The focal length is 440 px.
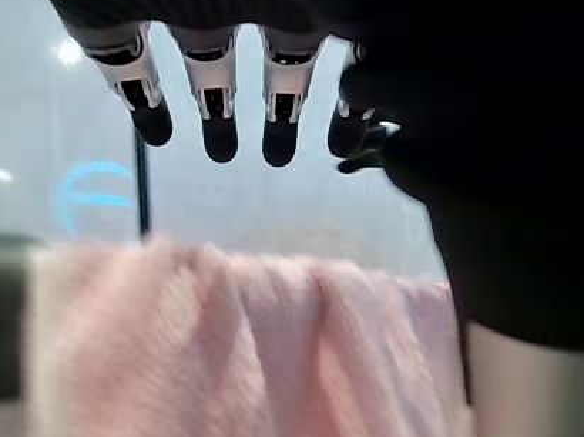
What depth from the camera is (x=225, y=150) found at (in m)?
0.17

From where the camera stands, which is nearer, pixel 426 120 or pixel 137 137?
pixel 426 120

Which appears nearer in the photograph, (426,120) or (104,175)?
(426,120)

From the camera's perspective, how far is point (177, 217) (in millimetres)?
276

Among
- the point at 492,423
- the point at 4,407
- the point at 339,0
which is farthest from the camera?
the point at 4,407

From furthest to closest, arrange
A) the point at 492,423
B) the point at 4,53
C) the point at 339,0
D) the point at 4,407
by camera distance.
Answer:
the point at 4,53, the point at 4,407, the point at 492,423, the point at 339,0

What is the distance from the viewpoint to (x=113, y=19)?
8.6cm

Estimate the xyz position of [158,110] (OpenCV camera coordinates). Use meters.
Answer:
(-0.046, -0.037, 0.150)

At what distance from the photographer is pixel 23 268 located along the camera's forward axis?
0.645ft

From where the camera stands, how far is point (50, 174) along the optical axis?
233 millimetres

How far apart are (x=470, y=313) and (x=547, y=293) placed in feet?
0.04

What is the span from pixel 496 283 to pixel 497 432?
31 mm

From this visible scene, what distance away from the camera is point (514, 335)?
7.0 cm

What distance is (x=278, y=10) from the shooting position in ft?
0.27

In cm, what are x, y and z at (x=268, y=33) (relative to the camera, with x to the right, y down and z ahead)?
(-0.6, -4.3, 10.4)

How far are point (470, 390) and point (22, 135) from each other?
242mm

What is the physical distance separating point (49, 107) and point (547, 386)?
0.875 ft

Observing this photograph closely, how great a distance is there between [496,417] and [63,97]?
0.875 feet

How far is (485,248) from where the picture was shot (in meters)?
0.07

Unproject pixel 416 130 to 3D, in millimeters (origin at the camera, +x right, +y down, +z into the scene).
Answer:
(17, -12, 64)

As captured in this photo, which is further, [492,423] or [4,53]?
[4,53]

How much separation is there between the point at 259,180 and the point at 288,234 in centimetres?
4.7

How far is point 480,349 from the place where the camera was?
7.5 cm
